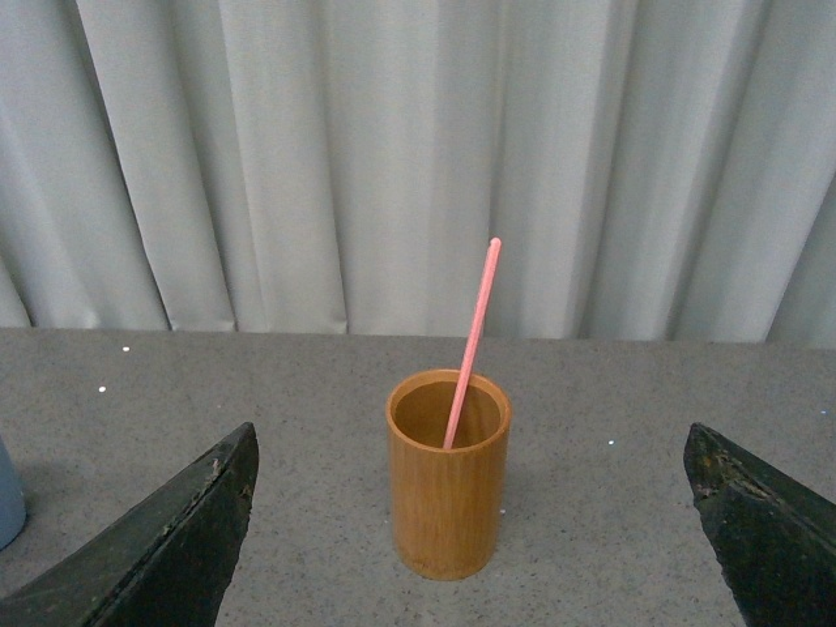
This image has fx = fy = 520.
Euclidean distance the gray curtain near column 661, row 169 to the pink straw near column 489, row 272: 0.327m
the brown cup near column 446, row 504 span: 0.148m
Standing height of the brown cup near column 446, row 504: 0.126m
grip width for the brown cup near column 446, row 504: 0.074m
